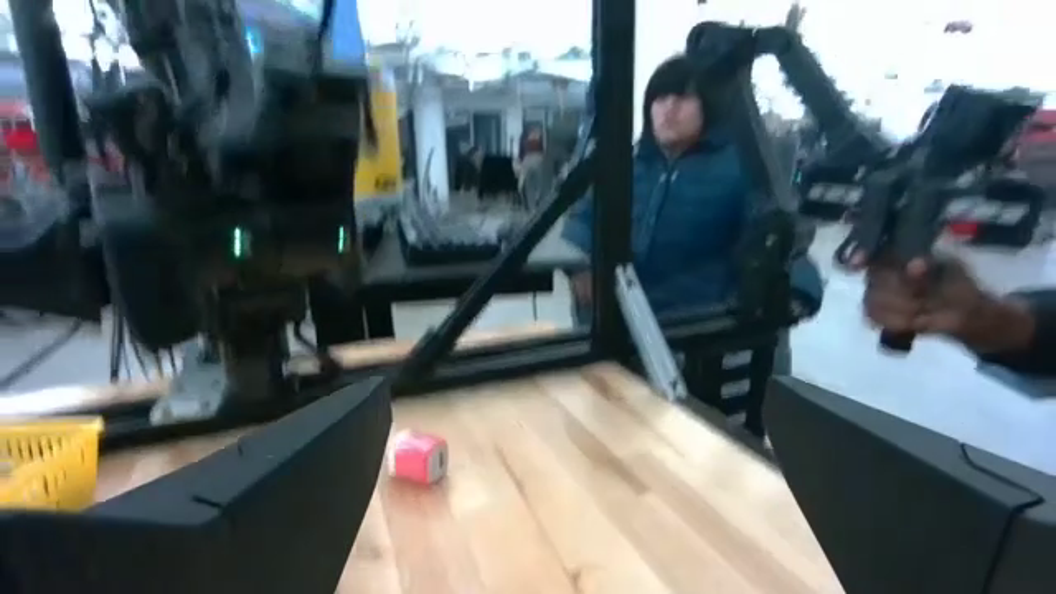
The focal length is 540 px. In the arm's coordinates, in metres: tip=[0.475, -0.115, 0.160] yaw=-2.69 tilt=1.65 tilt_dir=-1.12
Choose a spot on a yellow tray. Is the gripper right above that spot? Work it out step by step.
Yellow tray: at (50, 446)
Where the gripper would land: below the image
Error right in the image ≈ -0.350 m
Error up in the image ≈ 0.223 m
Image right, in the arm's axes = (cos(yaw), sin(yaw)) = (cos(-2.69), sin(-2.69)) = (-0.900, -0.436)
Image up, in the arm's axes = (-sin(yaw), cos(yaw)) = (0.436, -0.900)
Move = error right * image right + error up * image up = -0.350 * (-0.900, -0.436) + 0.223 * (0.436, -0.900) = (0.412, -0.048) m
New position = tip + move = (0.475, -0.115) + (0.412, -0.048) = (0.887, -0.163) m
Distance to move = sqrt(0.412^2 + (-0.048)^2) = 0.415 m
Lined up (within 0.02 m)? 0.415 >= 0.02, so no
